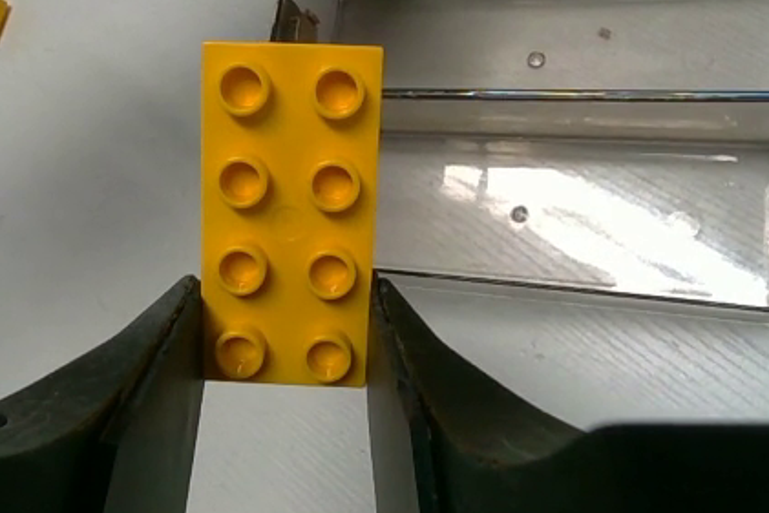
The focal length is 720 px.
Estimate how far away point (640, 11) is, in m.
0.34
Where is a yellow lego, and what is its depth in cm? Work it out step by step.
Pixel: (291, 112)
Endpoints: (287, 382), (292, 44)
Apparent size = sqrt((292 - 287)^2 + (382 - 44)^2) = 338 px
True size: about 6.2 cm
Depth = focal length * true size / apparent size = 720 * 6.2 / 338 = 13.2 cm
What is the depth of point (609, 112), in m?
0.30
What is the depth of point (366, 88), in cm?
12.5
